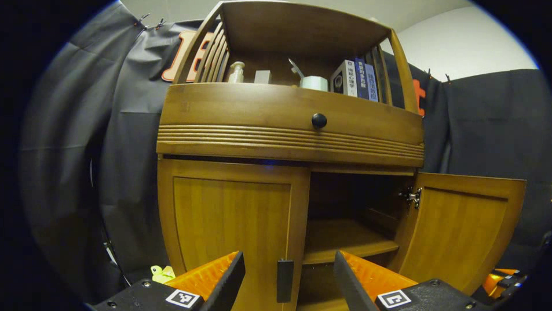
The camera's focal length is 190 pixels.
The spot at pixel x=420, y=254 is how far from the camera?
Estimated at 239 millimeters.
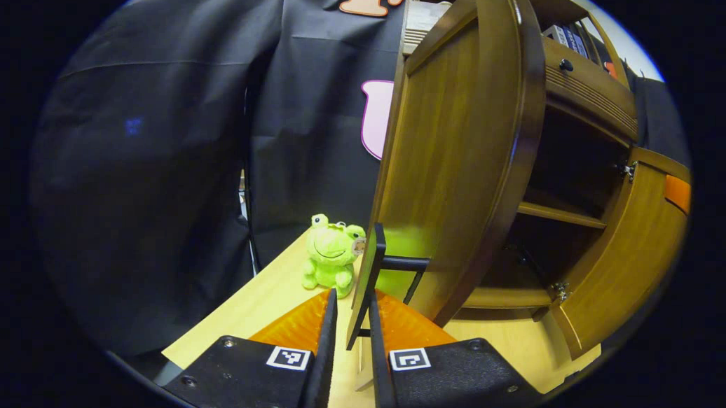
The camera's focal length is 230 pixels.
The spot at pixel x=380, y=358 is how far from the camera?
Estimated at 68 millimeters.
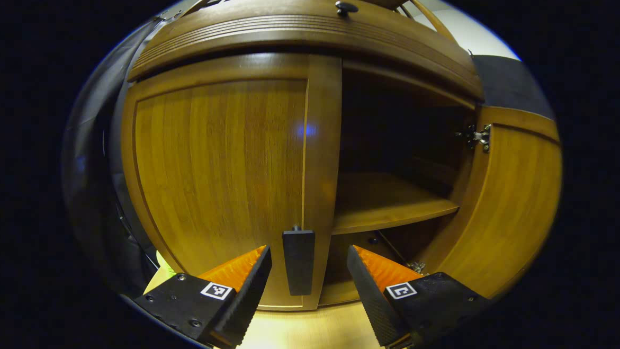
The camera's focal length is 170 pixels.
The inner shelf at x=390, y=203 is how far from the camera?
Estimated at 238 millimeters.
